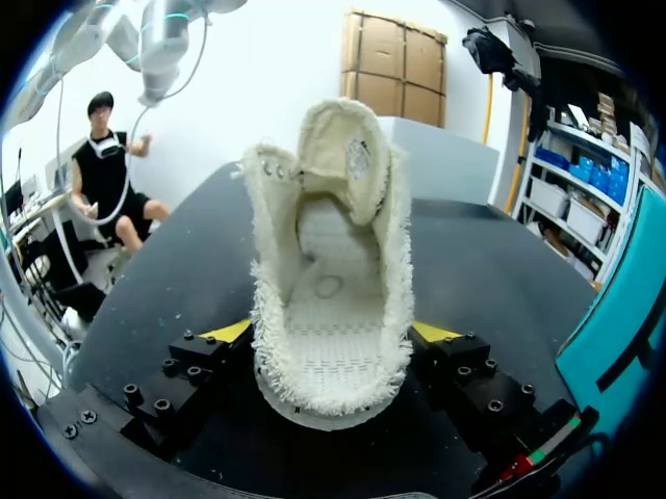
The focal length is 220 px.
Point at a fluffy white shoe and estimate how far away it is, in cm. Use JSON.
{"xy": [334, 311], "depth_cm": 12.7}
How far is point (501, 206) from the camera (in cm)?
174.6
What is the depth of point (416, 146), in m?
0.339
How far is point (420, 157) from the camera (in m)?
0.352
